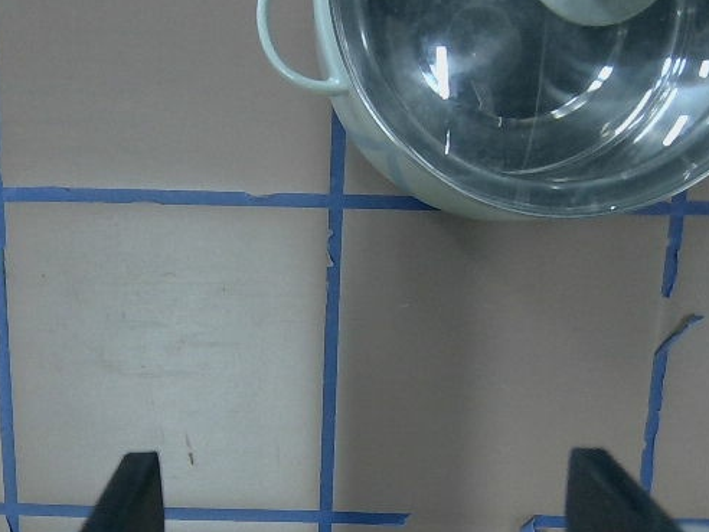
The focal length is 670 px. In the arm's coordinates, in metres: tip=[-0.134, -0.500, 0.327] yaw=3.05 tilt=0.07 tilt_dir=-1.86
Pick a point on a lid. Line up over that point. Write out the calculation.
Lid: at (543, 113)
Where the gripper would land: (335, 297)
Error right in the image: about 0.125 m
Error up in the image: about 0.116 m
Image right, in the arm's axes = (cos(yaw), sin(yaw)) = (cos(3.05), sin(3.05)) = (-0.996, 0.091)
Image up, in the arm's axes = (-sin(yaw), cos(yaw)) = (-0.091, -0.996)
Move = error right * image right + error up * image up = 0.125 * (-0.996, 0.091) + 0.116 * (-0.091, -0.996) = (-0.135, -0.104) m
Target = tip + move = (-0.134, -0.500) + (-0.135, -0.104) = (-0.269, -0.604) m
Length of the move = sqrt((-0.135)^2 + (-0.104)^2) = 0.170 m
Lined up already (within 0.02 m)? 0.170 >= 0.02, so no
